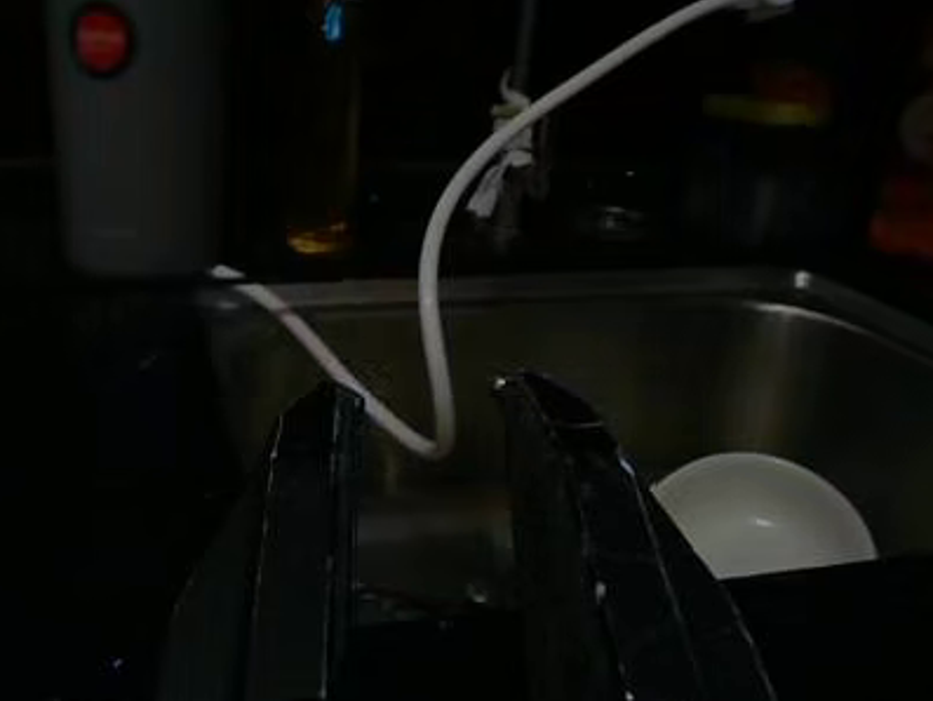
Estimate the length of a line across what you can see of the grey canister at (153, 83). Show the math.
Actual size ≈ 10.8 cm
Opposite edges: (51, 89), (220, 80)
Size in the image = √((220 - 51)² + (89 - 80)²) = 169 px
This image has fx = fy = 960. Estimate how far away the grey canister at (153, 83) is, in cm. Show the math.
Depth = focal length × actual size / size in the image = 960 × 10.8 / 169 = 61.3 cm
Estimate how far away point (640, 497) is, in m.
0.082
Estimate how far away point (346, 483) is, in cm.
8.9
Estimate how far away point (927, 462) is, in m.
0.661
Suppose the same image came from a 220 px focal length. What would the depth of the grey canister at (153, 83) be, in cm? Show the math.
Depth = focal length × actual size / size in the image = 220 × 10.8 / 169 = 14.1 cm
